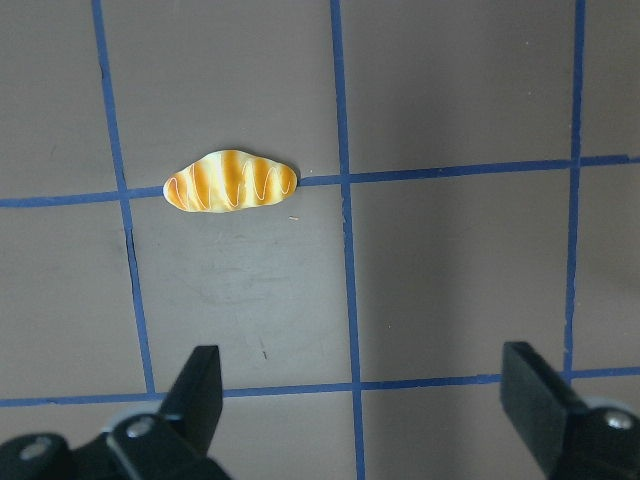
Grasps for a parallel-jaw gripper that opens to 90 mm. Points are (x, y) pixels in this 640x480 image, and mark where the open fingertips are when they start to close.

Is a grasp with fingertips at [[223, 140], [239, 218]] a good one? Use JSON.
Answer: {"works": true}

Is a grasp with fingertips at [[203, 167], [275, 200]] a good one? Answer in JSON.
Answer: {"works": false, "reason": "too_narrow"}

